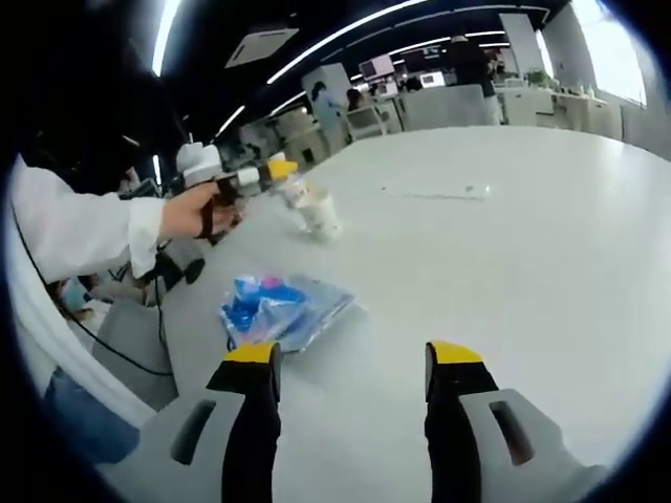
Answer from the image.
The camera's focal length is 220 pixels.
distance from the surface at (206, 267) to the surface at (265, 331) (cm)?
49.6 cm.
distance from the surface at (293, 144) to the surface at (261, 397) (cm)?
529.8 cm.
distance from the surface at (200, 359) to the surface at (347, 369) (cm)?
26.9 cm.
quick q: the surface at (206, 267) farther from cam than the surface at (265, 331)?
Yes.
